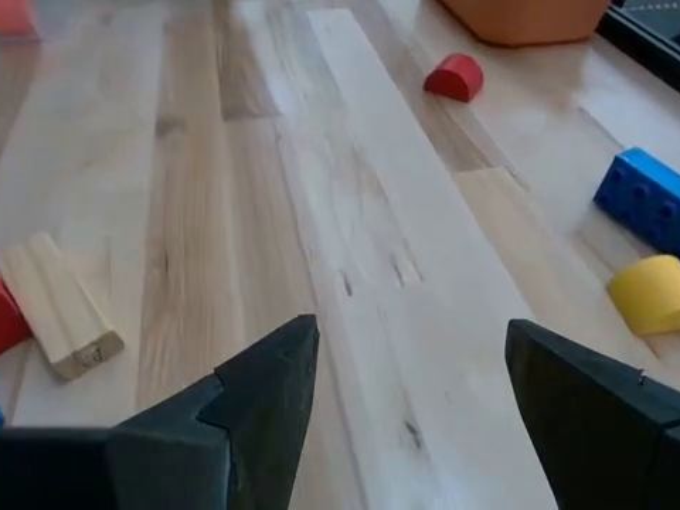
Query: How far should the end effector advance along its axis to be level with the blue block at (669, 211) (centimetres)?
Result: Approx. 13 centimetres.
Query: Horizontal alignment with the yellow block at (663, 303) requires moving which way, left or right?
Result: That's right.
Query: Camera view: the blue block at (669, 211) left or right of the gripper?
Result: Right, no doubt.
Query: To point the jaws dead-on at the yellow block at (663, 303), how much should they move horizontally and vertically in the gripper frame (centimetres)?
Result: You'd move 12 centimetres right and 4 centimetres down.
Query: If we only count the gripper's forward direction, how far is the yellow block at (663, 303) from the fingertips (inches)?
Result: Around 4 inches forward.
